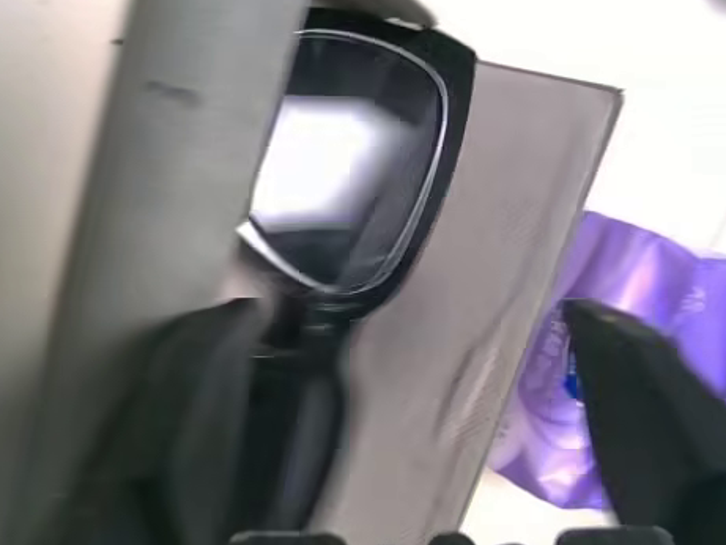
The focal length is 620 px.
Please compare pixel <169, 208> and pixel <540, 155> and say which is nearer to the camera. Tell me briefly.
That's pixel <169, 208>.

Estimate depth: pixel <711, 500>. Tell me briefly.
Depth: 7.8 cm.

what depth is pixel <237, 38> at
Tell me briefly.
Estimated at 10.4 cm.

